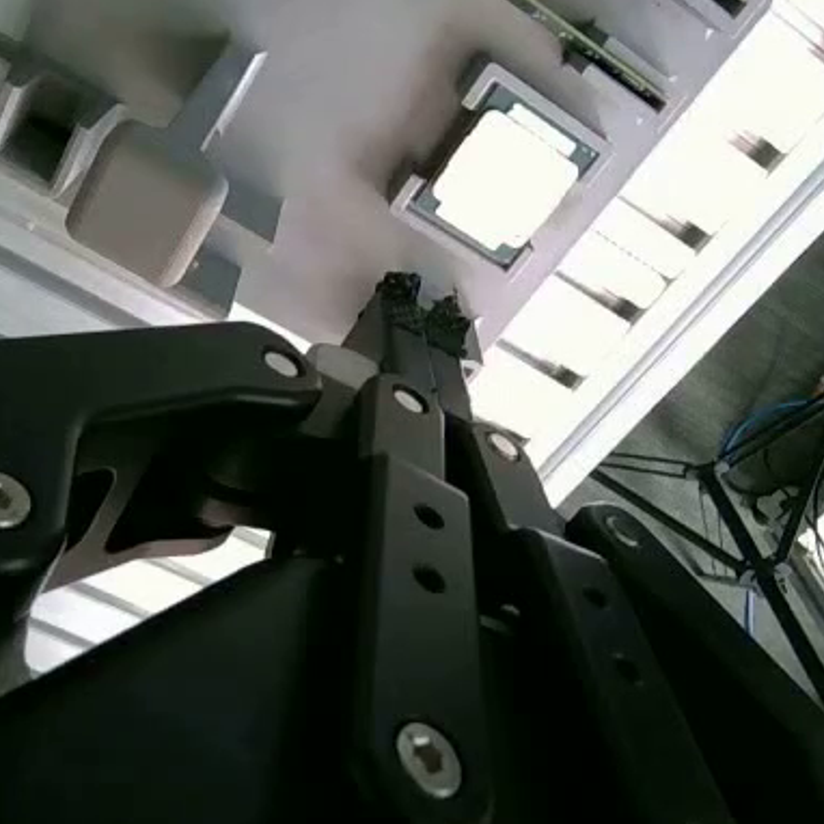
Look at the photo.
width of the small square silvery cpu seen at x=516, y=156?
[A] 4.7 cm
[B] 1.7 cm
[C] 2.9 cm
A
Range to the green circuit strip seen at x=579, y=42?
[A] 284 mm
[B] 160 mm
A
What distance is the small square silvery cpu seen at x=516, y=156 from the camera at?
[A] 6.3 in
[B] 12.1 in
B
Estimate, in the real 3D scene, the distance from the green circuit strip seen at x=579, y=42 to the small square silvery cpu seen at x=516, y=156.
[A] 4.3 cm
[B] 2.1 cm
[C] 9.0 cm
A
